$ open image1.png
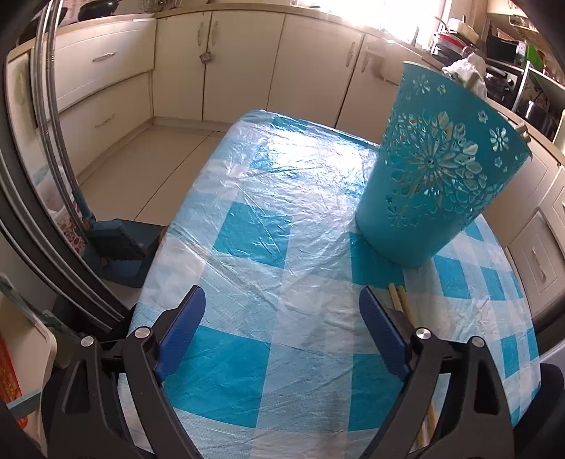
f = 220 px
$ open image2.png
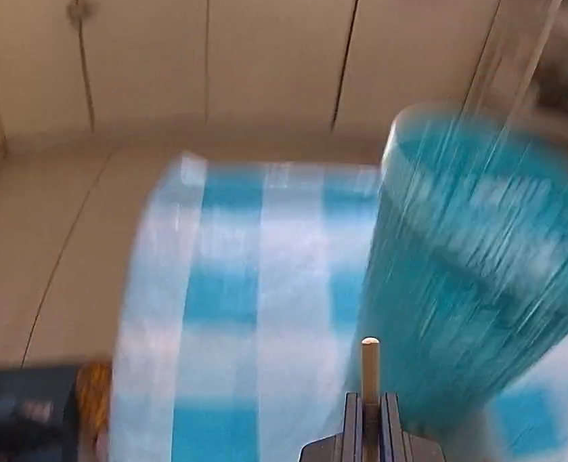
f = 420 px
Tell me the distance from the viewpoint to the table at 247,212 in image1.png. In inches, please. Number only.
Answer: 7.4
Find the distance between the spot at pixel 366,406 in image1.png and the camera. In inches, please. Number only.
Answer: 3.8
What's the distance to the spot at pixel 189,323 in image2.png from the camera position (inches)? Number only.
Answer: 11.7
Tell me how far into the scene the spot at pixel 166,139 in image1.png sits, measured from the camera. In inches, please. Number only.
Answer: 40.6
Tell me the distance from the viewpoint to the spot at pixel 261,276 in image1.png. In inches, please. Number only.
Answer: 5.9
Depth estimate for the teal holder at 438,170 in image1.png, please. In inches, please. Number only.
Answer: 4.6
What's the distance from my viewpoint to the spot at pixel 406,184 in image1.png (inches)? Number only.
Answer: 5.6
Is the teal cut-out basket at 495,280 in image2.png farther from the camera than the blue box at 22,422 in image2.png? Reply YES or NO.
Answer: NO.
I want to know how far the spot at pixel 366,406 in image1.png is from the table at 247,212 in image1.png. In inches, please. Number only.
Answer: 7.0
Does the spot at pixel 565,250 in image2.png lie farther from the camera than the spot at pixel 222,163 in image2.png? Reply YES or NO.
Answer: NO.
